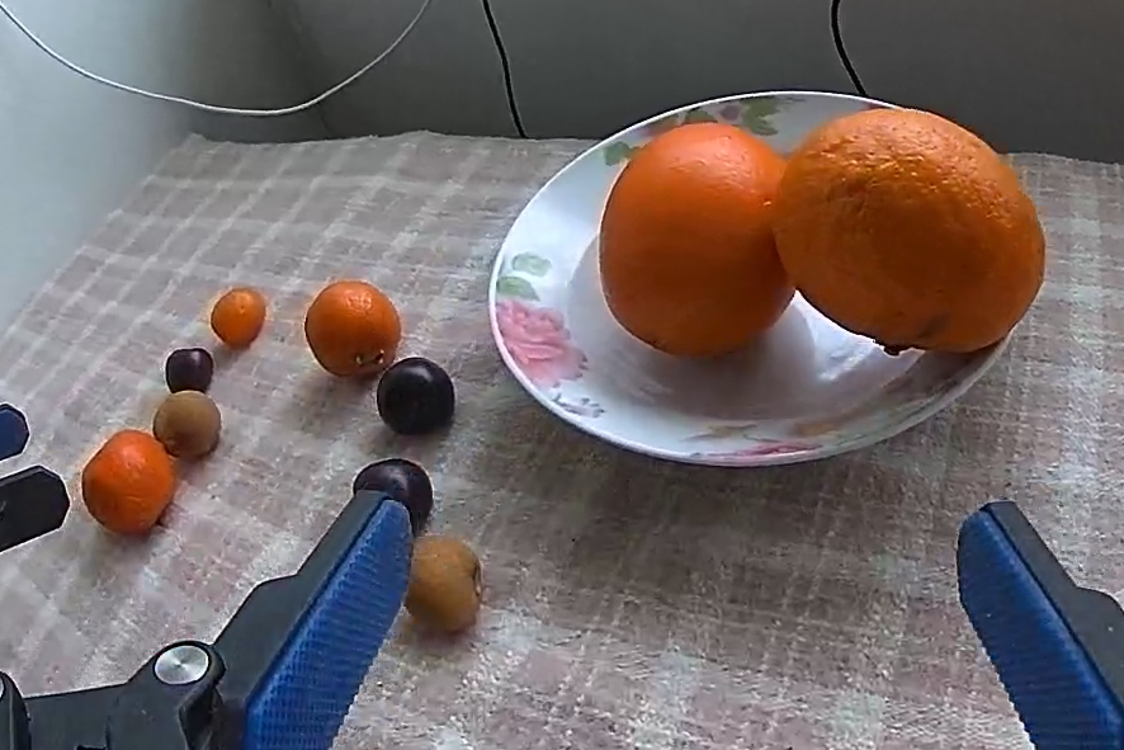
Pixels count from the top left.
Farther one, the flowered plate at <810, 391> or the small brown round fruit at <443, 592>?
The flowered plate
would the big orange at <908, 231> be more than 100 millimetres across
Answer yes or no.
No
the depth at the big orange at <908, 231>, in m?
~0.169 metres
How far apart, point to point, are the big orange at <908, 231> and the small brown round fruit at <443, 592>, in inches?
~5.9 inches
